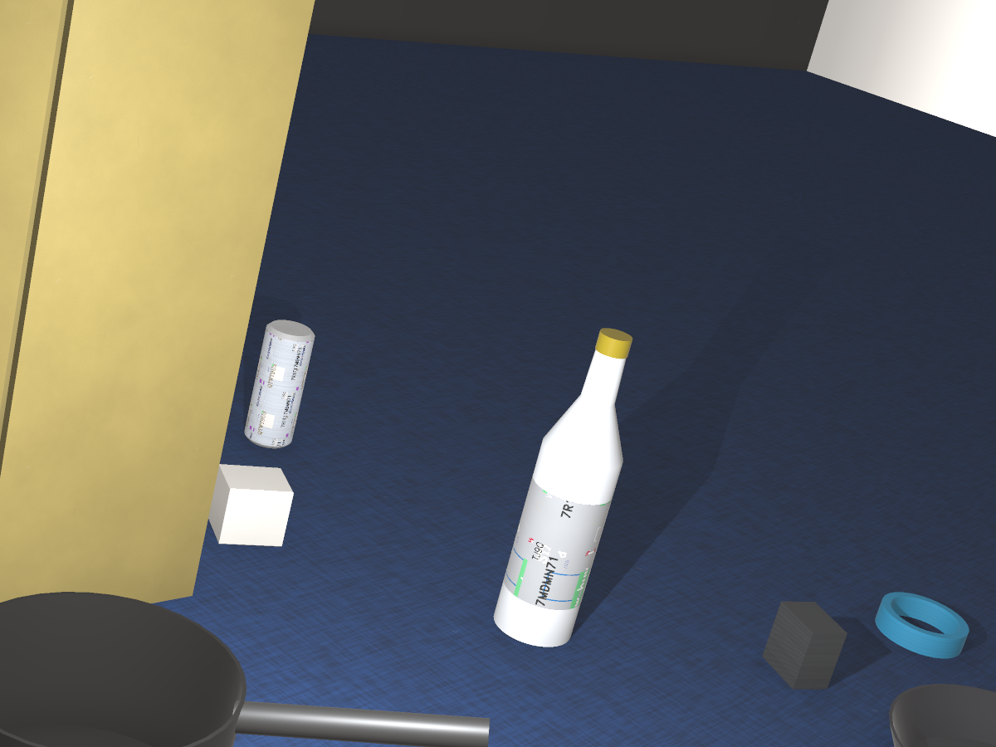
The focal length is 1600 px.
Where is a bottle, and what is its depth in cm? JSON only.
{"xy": [566, 507], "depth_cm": 144.1}
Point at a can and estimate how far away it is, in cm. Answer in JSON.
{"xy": [279, 383], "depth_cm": 172.1}
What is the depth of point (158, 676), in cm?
117.9
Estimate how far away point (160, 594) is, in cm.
139.4
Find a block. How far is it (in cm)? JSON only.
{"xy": [804, 645], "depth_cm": 152.2}
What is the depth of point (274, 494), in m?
1.52
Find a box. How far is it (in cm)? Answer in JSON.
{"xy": [250, 505], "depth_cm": 151.5}
